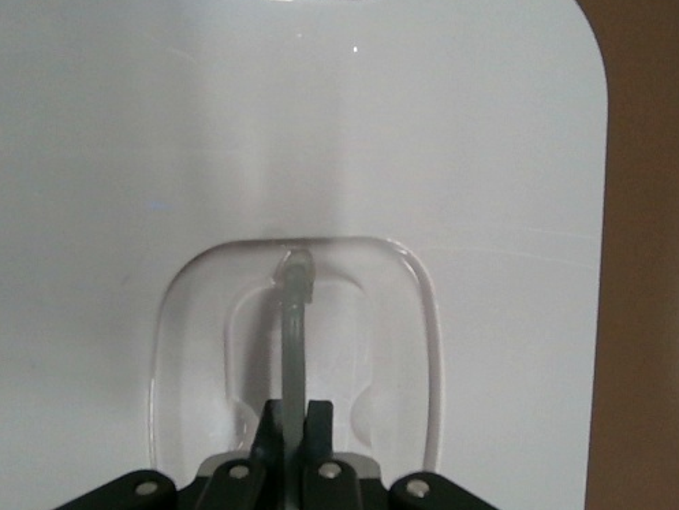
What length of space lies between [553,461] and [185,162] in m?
0.186

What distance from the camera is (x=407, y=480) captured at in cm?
11.5

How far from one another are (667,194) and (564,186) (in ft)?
0.962

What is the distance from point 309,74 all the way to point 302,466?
0.116m

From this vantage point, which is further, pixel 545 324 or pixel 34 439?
pixel 545 324

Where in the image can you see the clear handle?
(295, 328)

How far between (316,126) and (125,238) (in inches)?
2.74

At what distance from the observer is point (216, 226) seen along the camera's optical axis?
0.552ft

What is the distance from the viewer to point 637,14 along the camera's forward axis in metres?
0.397

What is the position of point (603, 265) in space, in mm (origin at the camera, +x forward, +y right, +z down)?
(422, 209, 9)

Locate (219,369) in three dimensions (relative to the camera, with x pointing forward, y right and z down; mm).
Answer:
(175, -40, 38)

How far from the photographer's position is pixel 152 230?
0.535 ft

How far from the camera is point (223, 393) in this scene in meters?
0.176

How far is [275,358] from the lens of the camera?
0.581 ft

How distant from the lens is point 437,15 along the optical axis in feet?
0.577

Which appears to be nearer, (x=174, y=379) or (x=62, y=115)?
(x=62, y=115)

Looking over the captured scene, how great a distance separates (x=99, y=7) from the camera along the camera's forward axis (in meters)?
0.151
